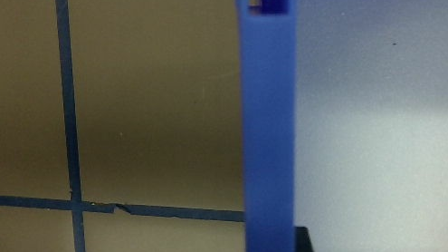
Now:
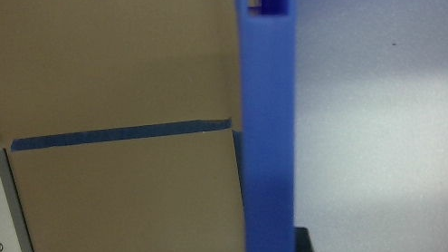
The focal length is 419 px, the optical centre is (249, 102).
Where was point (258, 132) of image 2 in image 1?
moved
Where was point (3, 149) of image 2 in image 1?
out of view
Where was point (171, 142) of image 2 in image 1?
out of view
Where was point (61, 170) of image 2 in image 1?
out of view
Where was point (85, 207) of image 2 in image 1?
out of view
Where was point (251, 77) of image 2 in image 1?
moved
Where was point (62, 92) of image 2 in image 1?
out of view
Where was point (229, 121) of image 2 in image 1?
out of view
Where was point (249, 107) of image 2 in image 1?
moved
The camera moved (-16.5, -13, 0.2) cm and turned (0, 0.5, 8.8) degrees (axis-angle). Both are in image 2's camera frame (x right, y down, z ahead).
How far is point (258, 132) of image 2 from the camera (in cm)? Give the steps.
Same point in image 1: it moved, so can't triangulate
Depth by eye ≈ 8.4 cm
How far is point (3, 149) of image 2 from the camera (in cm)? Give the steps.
Same point in image 1: out of view, so can't triangulate
Depth by eye ≈ 33.6 cm
